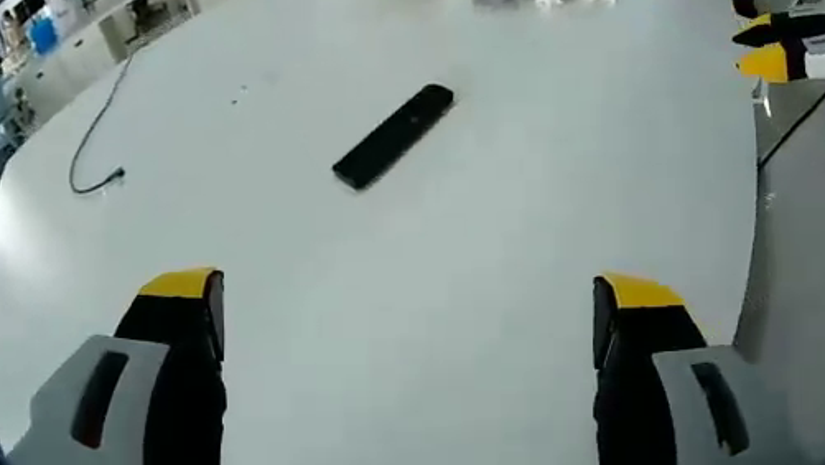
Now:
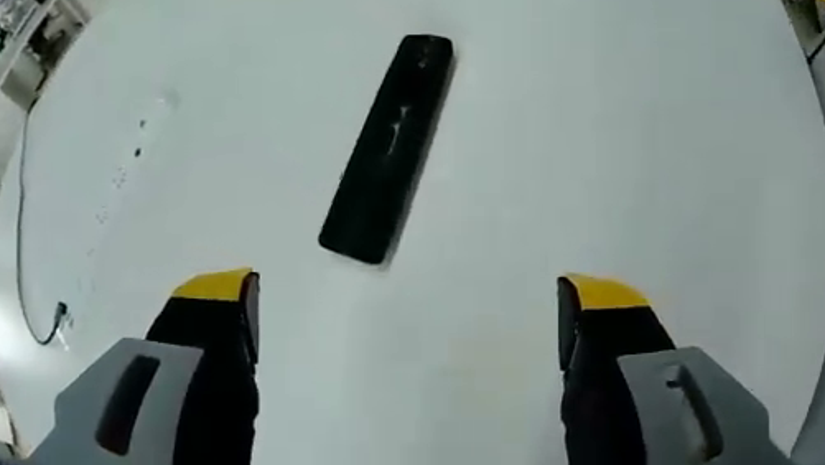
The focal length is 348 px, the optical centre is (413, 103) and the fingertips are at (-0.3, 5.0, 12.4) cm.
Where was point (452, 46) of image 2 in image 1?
[453, 96]
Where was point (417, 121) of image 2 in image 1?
[417, 127]
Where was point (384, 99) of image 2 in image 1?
[403, 111]
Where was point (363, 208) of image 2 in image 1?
[366, 157]
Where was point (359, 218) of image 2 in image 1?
[362, 161]
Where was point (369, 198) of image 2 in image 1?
[372, 154]
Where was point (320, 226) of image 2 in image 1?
[337, 163]
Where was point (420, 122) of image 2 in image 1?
[418, 128]
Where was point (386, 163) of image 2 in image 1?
[389, 141]
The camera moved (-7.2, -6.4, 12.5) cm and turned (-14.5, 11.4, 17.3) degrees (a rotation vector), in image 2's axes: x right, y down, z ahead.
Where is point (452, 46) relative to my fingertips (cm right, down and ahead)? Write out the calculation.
Same point in image 1: (453, 96)
Lens distortion: small
Corrected for the turn = (453, 96) rotated by (14.5, -11.4, -17.3) degrees = (367, 5)
Parallax in x = 367 - 452 = -85 px
Pixels from centre = 367 - 413 = -46 px
Depth = (focal length * move right - pixels from centre * move ahead) / parallax = (348 * (-7.2) - (-46) * 12.5) / (-85) = (-2505.6 - (-575)) / (-85) = -1930.6 / (-85) = 22.7 cm
Right of the camera = (x - centre x) * depth / focal length = (452 - 413) * 22.7 / 348 = 2.5 cm
Down from the camera = (y - centre y) * depth / focal length = (46 - 103) * 22.7 / 348 = -3.7 cm
Offset = (right, down, depth) - fingertips = (2.5, -3.7, 22.7) - (-0.3, 5.0, 12.4) = (2.8, -8.7, 10.3) cm
Is that point where the fingertips would close? no
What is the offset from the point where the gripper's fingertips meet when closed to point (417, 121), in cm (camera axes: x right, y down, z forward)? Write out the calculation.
Same point in image 1: (417, 127)
Lens distortion: small
Corrected for the turn = (417, 127) rotated by (14.5, -11.4, -17.3) degrees = (341, 47)
Parallax in x = 341 - 417 = -76 px
Pixels from centre = 341 - 413 = -72 px
Depth = (focal length * move right - pixels from centre * move ahead) / parallax = (348 * (-7.2) - (-72) * 12.5) / (-76) = (-2505.6 - (-900)) / (-76) = -1605.6 / (-76) = 21.1 cm
Right of the camera = (x - centre x) * depth / focal length = (417 - 413) * 21.1 / 348 = 0.2 cm
Down from the camera = (y - centre y) * depth / focal length = (121 - 103) * 21.1 / 348 = 1.1 cm
Offset = (right, down, depth) - fingertips = (0.2, 1.1, 21.1) - (-0.3, 5.0, 12.4) = (0.5, -3.9, 8.7) cm
Is that point where the fingertips would close? no
